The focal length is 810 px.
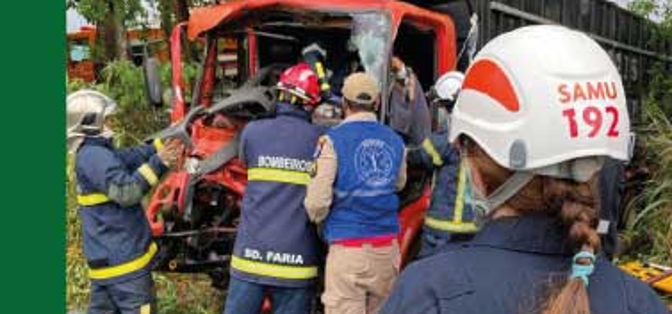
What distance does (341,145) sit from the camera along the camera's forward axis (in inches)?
137

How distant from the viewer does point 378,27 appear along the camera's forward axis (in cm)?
442

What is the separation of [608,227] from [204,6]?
334 cm

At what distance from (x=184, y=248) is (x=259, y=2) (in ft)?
4.79

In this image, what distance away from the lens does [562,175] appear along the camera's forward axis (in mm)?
1268

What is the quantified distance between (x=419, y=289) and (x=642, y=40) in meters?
5.99

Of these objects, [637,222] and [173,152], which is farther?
[637,222]

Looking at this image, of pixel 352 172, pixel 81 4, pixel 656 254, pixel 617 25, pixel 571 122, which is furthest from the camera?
pixel 617 25

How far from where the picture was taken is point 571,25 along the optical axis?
6143 millimetres

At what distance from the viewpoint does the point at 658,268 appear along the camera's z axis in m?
4.71

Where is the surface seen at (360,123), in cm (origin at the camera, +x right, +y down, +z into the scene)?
(11, -14, 351)

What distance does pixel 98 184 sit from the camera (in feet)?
12.8

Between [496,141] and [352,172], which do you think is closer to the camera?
[496,141]

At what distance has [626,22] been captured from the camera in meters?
6.76

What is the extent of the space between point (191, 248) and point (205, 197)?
1.08 feet

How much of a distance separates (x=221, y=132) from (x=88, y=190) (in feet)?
2.78

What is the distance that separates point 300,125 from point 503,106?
239cm

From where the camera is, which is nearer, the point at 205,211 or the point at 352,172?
the point at 352,172

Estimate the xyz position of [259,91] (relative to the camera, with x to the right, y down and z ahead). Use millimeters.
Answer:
(-419, -356, 4455)

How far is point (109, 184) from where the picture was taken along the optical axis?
12.6 feet

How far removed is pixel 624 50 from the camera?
654cm

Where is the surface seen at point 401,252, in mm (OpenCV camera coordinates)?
(337, 488, 4112)

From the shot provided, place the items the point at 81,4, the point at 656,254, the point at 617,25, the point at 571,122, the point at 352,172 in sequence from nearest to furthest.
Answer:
the point at 571,122 < the point at 352,172 < the point at 81,4 < the point at 656,254 < the point at 617,25
